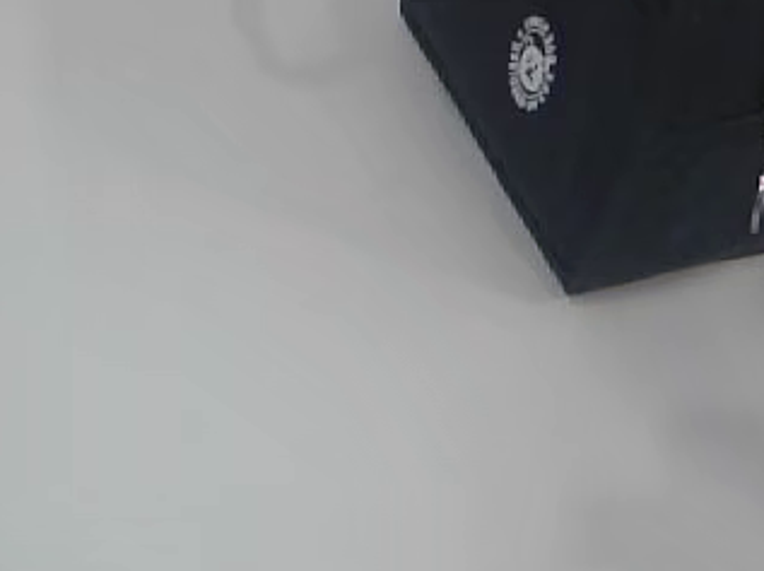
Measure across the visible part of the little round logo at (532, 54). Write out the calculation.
Actual span ≈ 3.4 cm
Opposite edges: (532, 15), (532, 109)
Span in pixels = 109 - 15 = 94 px
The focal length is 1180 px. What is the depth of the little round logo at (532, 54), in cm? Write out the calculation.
Depth = focal length · actual span / span in pixels = 1180 · 3.4 / 94 = 42.7 cm
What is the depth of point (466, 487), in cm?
41.2
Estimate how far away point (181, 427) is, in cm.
43.9
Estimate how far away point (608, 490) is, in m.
0.407
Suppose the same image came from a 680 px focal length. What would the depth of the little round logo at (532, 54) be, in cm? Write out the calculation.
Depth = focal length · actual span / span in pixels = 680 · 3.4 / 94 = 24.6 cm
